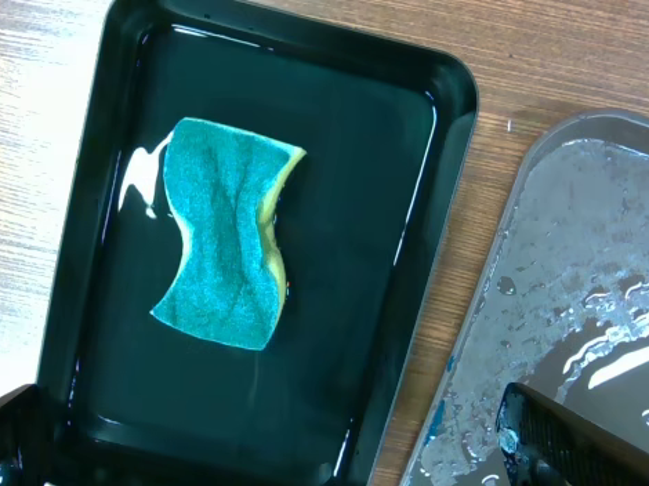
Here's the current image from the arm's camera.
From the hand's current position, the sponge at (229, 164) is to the left.
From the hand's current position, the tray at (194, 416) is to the left.
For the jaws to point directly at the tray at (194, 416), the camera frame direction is down.
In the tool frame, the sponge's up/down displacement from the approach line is 1.0 cm up.
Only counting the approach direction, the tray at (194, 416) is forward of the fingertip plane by 13.3 cm.
